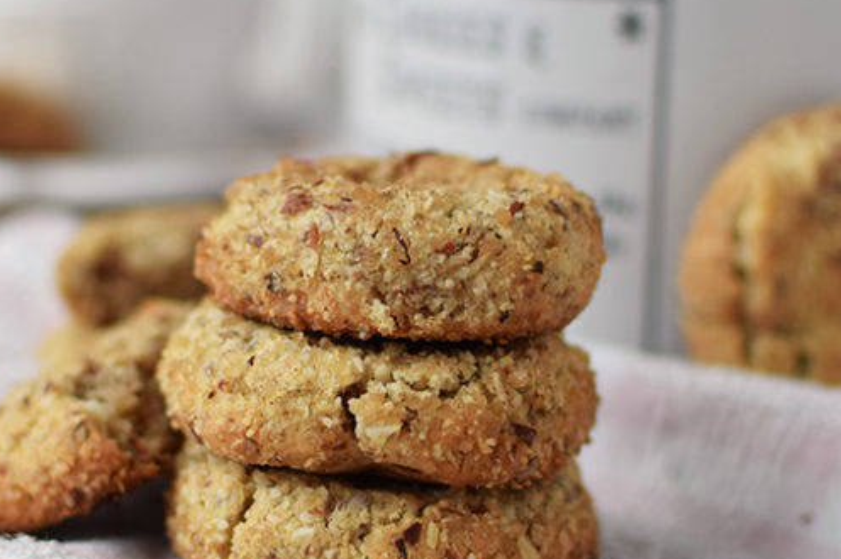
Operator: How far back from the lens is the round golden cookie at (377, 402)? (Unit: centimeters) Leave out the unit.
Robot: 35.5
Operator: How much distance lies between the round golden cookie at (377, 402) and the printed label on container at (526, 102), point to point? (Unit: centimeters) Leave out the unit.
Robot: 11.1
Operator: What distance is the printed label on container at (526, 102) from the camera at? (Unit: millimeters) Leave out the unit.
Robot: 453
